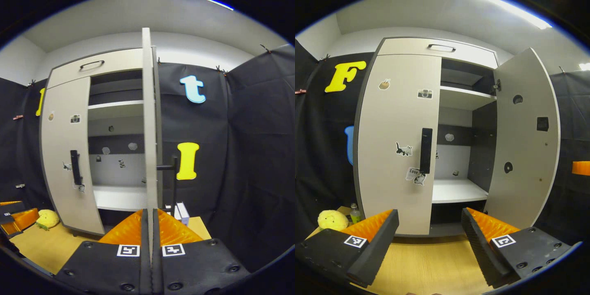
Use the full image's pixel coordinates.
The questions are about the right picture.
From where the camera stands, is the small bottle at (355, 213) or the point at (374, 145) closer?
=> point at (374, 145)
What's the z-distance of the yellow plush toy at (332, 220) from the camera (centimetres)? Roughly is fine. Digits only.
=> 39
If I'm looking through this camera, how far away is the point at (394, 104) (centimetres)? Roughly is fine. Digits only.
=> 37
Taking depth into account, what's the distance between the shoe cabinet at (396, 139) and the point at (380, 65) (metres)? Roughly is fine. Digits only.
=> 0.32
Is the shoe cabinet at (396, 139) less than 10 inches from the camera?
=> No
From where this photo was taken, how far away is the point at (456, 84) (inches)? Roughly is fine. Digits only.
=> 27
